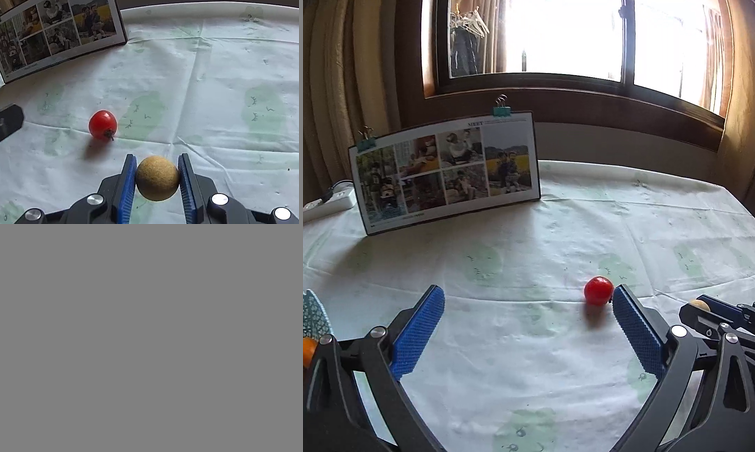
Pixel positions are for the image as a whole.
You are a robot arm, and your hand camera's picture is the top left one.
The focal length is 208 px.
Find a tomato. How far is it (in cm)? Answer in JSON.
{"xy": [102, 124], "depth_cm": 19.1}
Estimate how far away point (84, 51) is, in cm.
35.1
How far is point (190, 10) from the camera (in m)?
0.36
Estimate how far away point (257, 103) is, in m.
0.19
